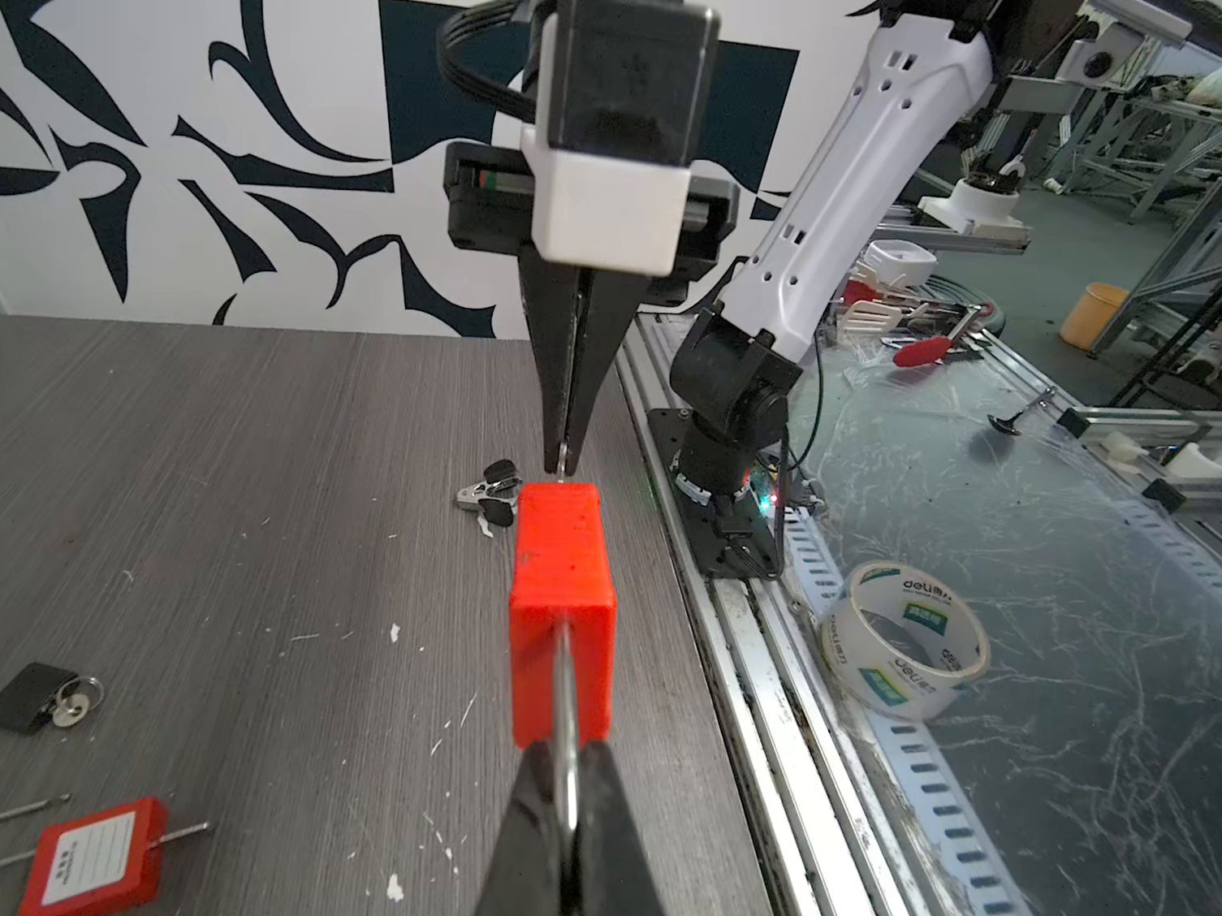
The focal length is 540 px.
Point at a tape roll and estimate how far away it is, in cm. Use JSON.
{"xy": [913, 667], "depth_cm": 33.0}
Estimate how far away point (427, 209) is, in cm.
62.9
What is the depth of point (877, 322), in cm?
76.0
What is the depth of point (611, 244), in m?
0.12
